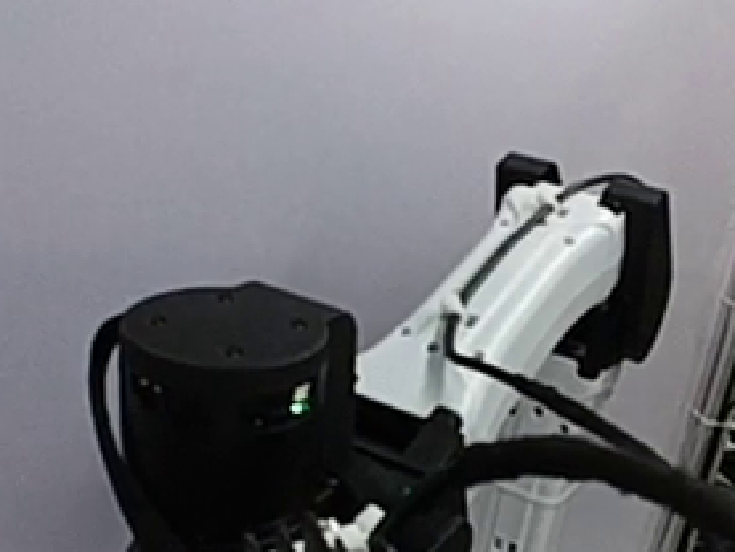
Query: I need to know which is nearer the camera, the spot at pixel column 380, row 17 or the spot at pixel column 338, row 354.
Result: The spot at pixel column 338, row 354
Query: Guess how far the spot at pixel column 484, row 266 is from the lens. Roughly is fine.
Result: Approx. 407 mm
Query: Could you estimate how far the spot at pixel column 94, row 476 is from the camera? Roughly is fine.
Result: Approx. 730 mm
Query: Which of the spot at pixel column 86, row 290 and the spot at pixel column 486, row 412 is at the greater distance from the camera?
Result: The spot at pixel column 86, row 290
